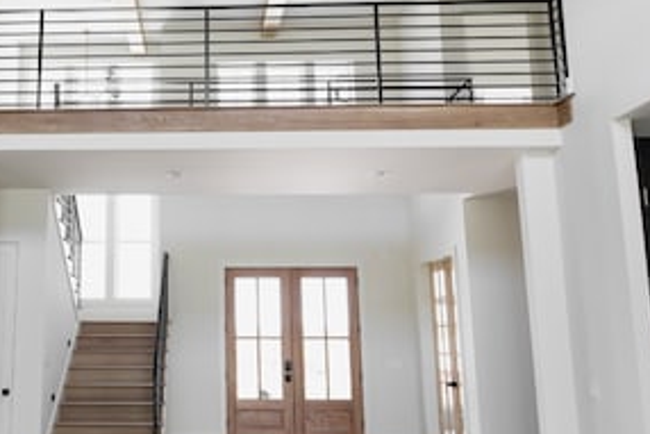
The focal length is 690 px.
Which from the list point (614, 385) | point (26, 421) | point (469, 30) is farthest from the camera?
point (469, 30)

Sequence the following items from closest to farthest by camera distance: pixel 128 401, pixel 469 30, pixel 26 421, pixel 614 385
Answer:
pixel 614 385, pixel 26 421, pixel 128 401, pixel 469 30

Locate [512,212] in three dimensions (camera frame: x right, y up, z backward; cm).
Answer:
(183, 5, -771)

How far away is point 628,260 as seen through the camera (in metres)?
4.76

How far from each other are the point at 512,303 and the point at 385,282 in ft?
7.04

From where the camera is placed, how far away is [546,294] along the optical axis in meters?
5.52

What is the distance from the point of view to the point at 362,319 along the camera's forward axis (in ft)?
30.3

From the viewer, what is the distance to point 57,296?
686 cm

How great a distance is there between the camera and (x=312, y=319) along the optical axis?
9.19 m

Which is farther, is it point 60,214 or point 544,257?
point 60,214

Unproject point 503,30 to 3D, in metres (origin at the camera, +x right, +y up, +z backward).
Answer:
(1.82, 2.01, -8.04)

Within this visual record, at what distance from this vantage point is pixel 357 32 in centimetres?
987

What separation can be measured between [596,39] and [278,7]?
4.12 metres

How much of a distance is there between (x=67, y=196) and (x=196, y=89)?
250cm

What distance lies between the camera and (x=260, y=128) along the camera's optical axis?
17.0 feet

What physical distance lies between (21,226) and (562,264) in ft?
15.1

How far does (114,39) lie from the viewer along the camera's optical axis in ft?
29.8

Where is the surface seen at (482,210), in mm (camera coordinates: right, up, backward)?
(1532, 70, -7626)

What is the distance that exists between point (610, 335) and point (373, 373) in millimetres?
4491

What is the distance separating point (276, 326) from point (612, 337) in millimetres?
4863

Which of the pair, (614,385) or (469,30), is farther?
(469,30)

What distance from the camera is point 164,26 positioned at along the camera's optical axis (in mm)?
9450
